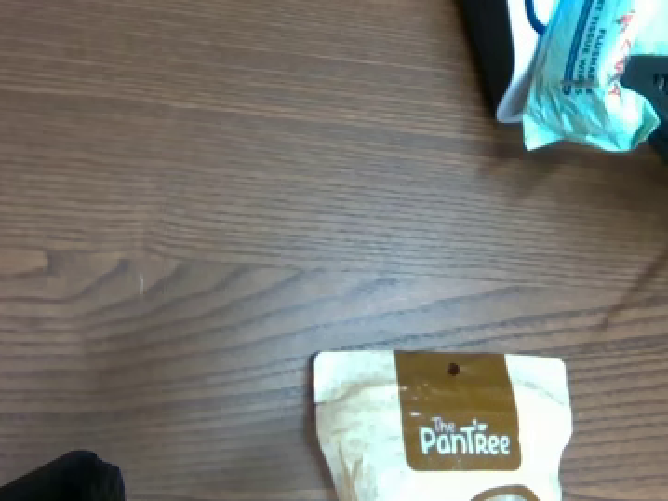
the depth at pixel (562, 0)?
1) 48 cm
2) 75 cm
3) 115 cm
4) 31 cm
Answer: 4)
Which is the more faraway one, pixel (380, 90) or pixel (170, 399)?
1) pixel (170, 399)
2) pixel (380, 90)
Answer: 2)
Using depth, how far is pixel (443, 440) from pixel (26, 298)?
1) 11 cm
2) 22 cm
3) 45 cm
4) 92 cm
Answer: 2)
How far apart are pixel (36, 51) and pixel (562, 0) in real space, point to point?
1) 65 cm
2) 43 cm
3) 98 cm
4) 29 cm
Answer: 4)
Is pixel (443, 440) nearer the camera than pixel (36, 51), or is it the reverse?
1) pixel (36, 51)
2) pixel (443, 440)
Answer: 2)
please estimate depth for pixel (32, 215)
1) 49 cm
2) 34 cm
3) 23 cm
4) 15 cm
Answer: 2)
